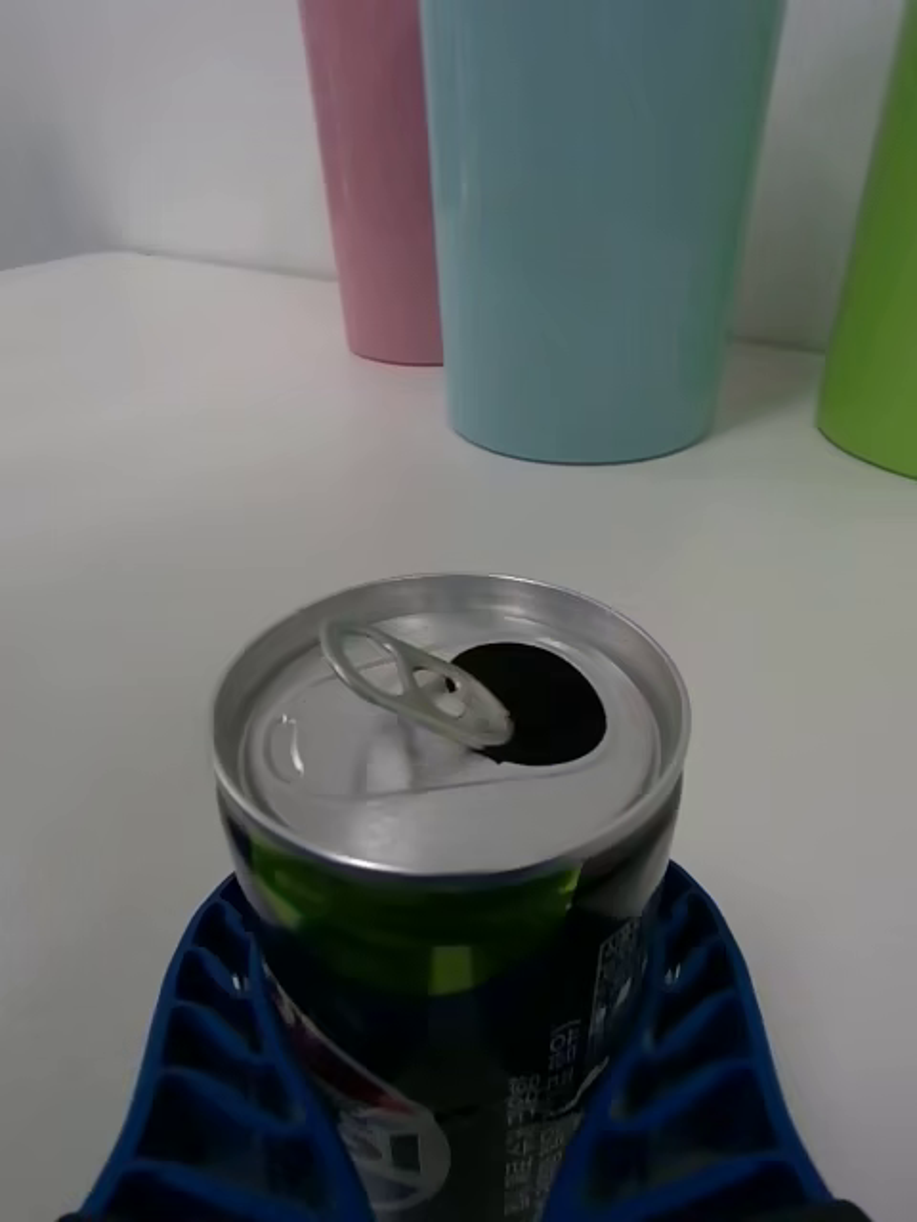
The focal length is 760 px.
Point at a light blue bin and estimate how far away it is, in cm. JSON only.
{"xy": [593, 210], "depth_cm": 30.5}
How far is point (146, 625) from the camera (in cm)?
27.6
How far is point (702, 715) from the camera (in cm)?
22.5
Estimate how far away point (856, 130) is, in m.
0.43
